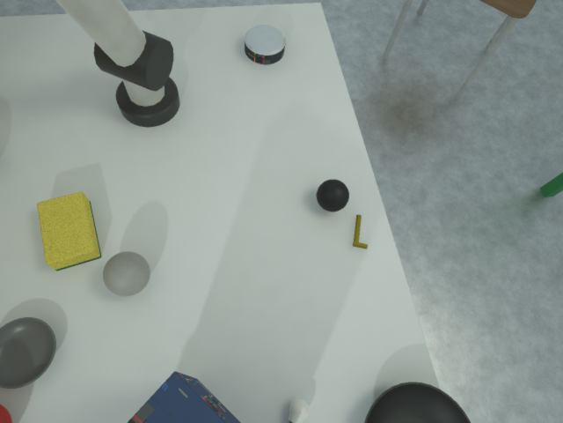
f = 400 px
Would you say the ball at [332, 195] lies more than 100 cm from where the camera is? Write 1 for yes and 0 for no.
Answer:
0
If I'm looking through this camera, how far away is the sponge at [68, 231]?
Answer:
It's roughly 61.4 cm from the lens.
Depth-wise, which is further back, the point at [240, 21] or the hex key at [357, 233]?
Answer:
Looks like the point at [240, 21].
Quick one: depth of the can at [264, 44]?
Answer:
I'd estimate 81.5 cm.
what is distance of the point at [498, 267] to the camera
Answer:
It's 148.8 cm away.
